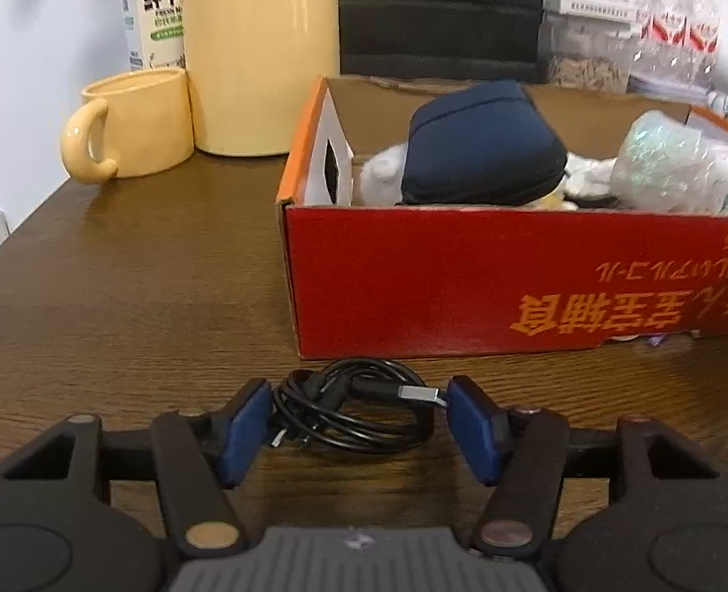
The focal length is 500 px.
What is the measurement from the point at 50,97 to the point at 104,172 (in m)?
0.40

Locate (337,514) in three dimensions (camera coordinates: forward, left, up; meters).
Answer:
(0.151, 0.008, -0.070)

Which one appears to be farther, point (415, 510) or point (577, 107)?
point (577, 107)

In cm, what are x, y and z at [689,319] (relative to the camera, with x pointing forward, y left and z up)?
(20.1, -15.3, -1.3)

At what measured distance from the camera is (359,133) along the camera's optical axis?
375 mm

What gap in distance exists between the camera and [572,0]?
0.42 meters

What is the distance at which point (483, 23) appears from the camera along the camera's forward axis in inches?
18.68

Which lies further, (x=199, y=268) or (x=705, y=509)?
(x=199, y=268)

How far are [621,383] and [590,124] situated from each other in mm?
262

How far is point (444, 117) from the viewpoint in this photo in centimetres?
23.6

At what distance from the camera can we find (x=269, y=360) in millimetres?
211

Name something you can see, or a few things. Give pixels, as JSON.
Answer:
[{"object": "cable", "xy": [351, 411]}]

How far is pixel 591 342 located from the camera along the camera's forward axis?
8.12 inches

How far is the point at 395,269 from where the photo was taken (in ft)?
0.58

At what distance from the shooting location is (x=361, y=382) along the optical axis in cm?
16.6

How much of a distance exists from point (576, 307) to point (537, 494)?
0.14 meters

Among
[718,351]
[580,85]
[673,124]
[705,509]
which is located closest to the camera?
[705,509]

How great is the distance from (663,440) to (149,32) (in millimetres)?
508
